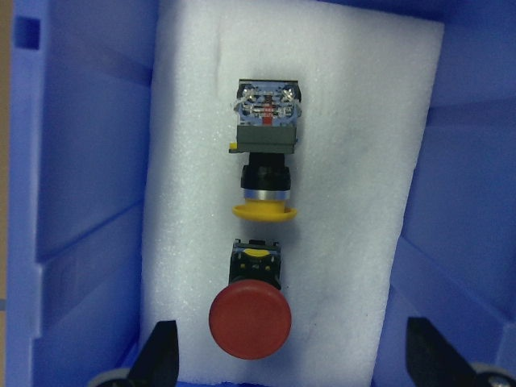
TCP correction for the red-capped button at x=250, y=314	left by 1.7 cm, then up by 0.2 cm
